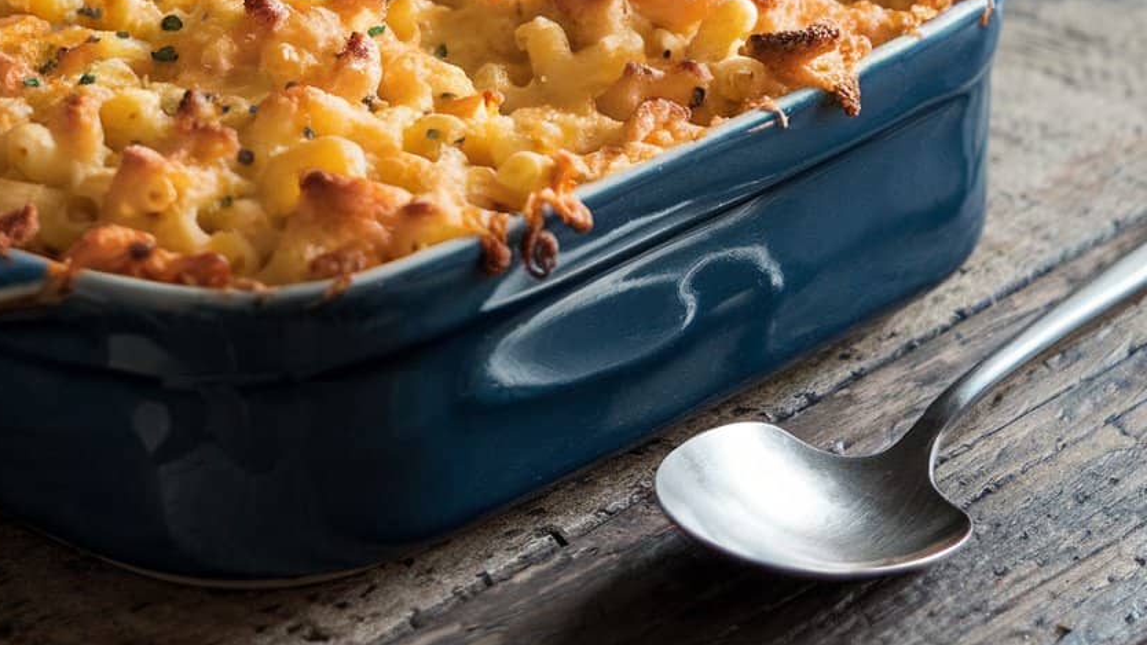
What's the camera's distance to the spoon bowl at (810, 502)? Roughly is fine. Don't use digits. seventy-four centimetres
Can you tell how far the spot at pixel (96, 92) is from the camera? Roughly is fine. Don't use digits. seventy-four centimetres
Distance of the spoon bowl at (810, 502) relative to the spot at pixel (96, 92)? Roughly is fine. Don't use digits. sixteen centimetres
